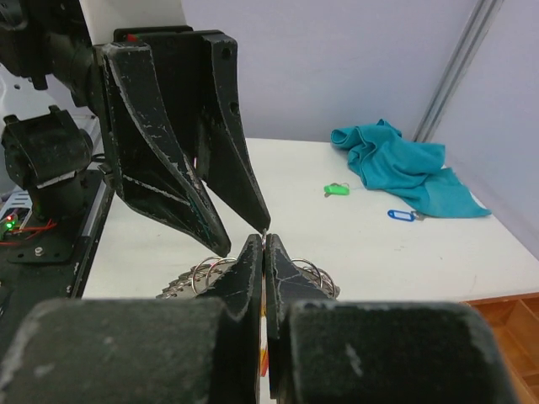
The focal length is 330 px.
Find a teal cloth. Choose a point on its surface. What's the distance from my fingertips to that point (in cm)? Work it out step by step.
Where the fingertips would meet: pixel (265, 240), depth ~ 14.9 cm
Teal cloth: pixel (393, 164), depth ~ 64.1 cm
Forward = object depth - fingertip depth = 64.1 - 14.9 = 49.2 cm
Right of the fingertips ~ 24.5 cm
Down from the fingertips ~ -9.2 cm
Straight-line distance = sqrt(forward**2 + right**2 + down**2) = sqrt(49.2**2 + 24.5**2 + (-9.2)**2) = 55.7 cm
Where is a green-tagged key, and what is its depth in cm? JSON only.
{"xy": [335, 188], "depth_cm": 61.6}
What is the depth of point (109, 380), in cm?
2.9
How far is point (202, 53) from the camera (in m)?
0.19
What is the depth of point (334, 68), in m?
0.71
